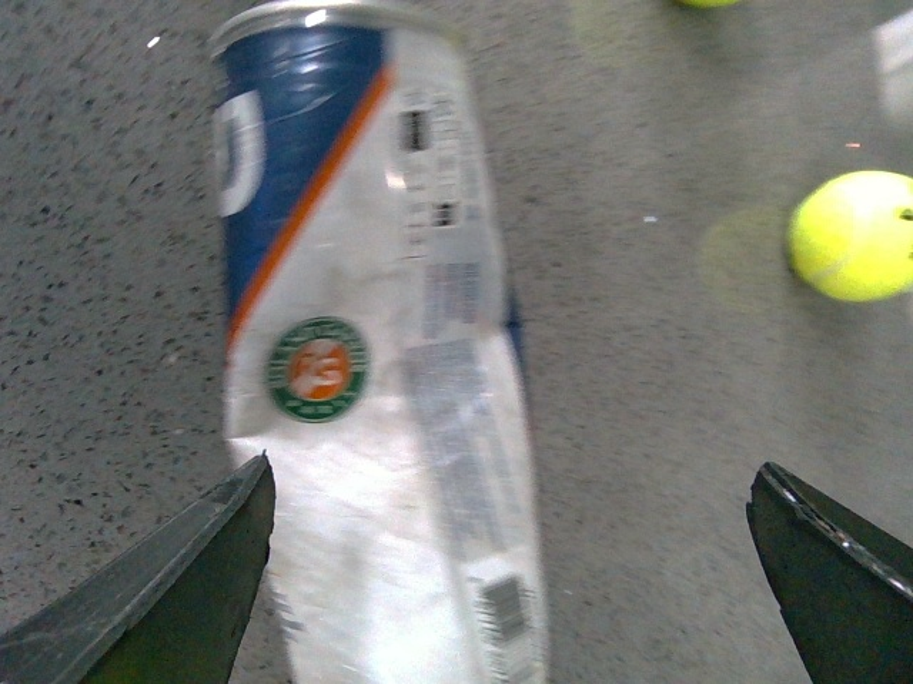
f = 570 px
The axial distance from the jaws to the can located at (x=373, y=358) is 2.1in.
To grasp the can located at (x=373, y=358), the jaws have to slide left.
